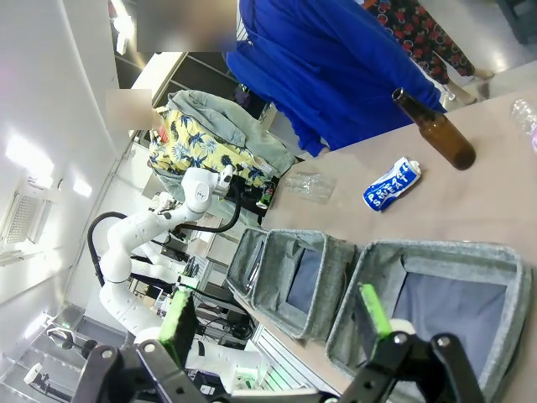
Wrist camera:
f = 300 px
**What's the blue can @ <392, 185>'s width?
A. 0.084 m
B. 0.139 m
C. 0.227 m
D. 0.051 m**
D

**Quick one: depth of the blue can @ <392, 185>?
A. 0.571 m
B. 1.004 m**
A

